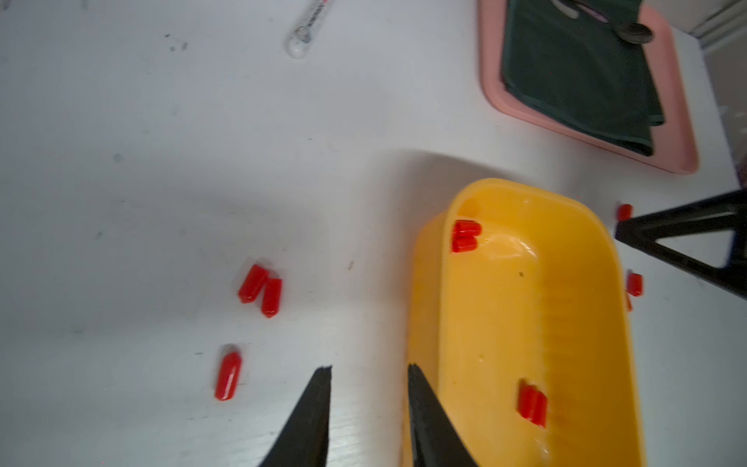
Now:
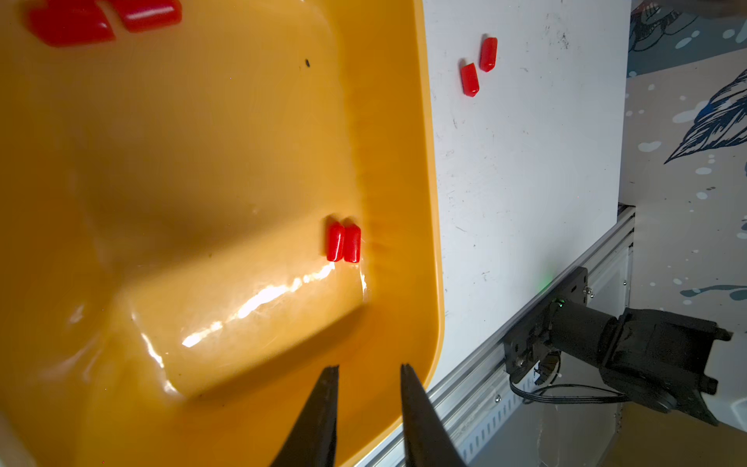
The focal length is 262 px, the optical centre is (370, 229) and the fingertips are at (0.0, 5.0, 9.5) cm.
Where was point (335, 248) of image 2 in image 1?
[528, 407]
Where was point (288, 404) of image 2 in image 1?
out of view
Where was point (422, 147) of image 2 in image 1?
[624, 352]
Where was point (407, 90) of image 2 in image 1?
[609, 312]
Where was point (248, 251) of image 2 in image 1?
[473, 385]
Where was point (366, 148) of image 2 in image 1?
[558, 335]
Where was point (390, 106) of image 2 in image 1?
[589, 317]
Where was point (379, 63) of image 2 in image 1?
[581, 289]
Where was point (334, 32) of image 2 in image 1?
[540, 261]
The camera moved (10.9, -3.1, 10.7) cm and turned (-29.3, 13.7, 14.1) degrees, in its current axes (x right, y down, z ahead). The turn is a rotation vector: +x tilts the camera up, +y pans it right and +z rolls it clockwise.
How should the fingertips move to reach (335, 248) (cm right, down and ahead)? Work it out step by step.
In image 1: (528, 407)
Lens distortion: small
Without the rotation = (528, 407) rotated by (29.3, -13.7, -14.1) degrees = (451, 218)
Shift in x = 451 − 335 = 116 px
Pixels from centre = 451 − 370 = 81 px
Depth = (focal length × move right − pixels from centre × move ahead) / shift = (262 × 10.9 − 81 × 10.7) / 116 = (2855.8 − 866.7) / 116 = 1989.1 / 116 = 17.1 cm
Right of the camera = (x − centre x) × depth / focal length = (335 − 370) × 17.1 / 262 = -2.3 cm
Down from the camera = (y − centre y) × depth / focal length = (248 − 229) × 17.1 / 262 = 1.2 cm
From the fingertips = (right, down, depth) − fingertips = (-2.3, 1.2, 17.1) − (0.0, 5.0, 9.5) = (-2.3, -3.8, 7.6) cm
Between the fingers? no
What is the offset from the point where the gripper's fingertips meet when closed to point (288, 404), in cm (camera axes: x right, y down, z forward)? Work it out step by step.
In image 1: out of view, so can't triangulate
Estimated depth ≈ 16.0 cm
Right of the camera ≈ -5.0 cm
Down from the camera ≈ 10.0 cm
From the fingertips = (right, down, depth) − fingertips = (-5.0, 10.0, 16.0) − (0.0, 5.0, 9.5) = (-5.0, 5.0, 6.5) cm
Between the fingers? no
